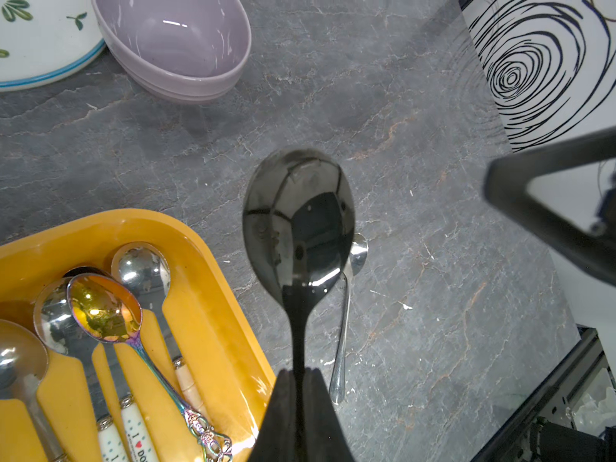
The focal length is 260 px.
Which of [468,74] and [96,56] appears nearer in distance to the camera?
[96,56]

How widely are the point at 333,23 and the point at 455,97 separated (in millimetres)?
268

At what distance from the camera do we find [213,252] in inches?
9.22

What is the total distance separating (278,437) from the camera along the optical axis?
0.200 ft

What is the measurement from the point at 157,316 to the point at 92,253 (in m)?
0.064

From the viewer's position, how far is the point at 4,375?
0.146 m

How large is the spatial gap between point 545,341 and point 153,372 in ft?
1.945

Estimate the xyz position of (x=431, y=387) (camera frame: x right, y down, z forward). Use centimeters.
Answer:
(14.9, 17.9, 31.8)

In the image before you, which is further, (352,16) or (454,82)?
(454,82)

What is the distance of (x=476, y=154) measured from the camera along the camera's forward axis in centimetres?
48.4

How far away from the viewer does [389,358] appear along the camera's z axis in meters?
0.299

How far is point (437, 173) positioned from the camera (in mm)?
420

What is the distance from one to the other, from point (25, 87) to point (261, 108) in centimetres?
19.2

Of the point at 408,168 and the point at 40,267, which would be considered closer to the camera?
the point at 40,267

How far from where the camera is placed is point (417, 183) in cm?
39.1

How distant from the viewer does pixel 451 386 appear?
1.096 ft

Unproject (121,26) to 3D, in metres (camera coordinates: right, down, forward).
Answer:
(-0.145, -0.148, 0.196)

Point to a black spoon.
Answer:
(297, 224)
